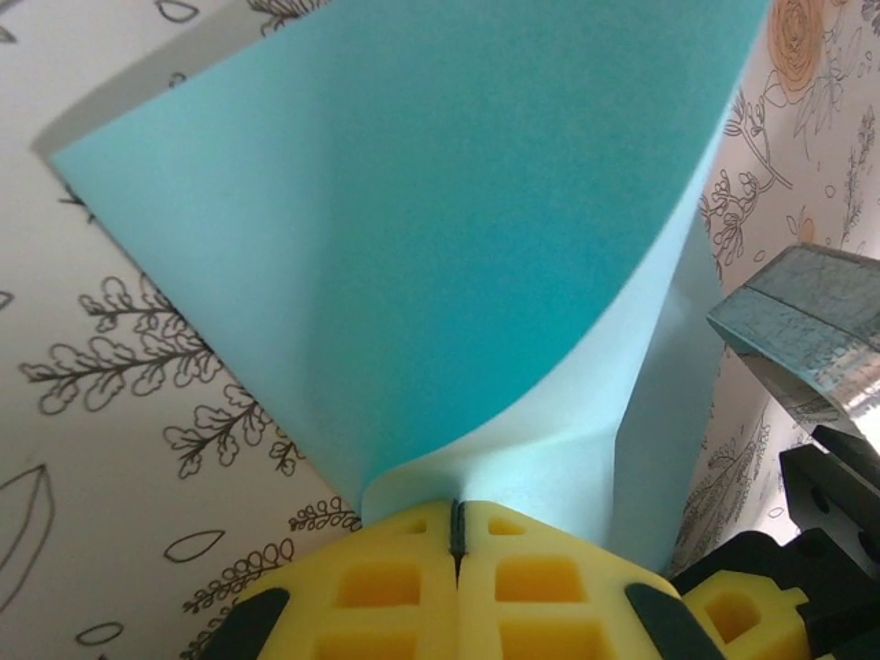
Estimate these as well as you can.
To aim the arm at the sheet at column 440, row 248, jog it 0.1 inches to the left and 2.0 inches up.
